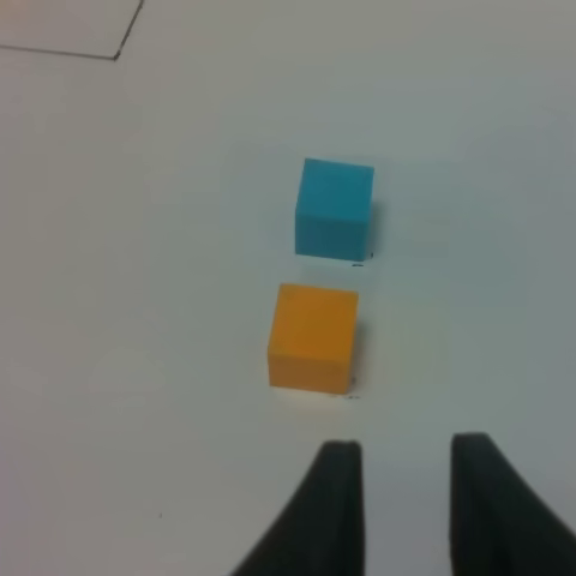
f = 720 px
Compared with the fingertips, the orange block sits off to the side by 3.2cm to the left.
The distance from the fingertips to the teal-blue cube is 29.5cm.
The remaining forward travel before the fingers are even with the orange block is 22.3cm.
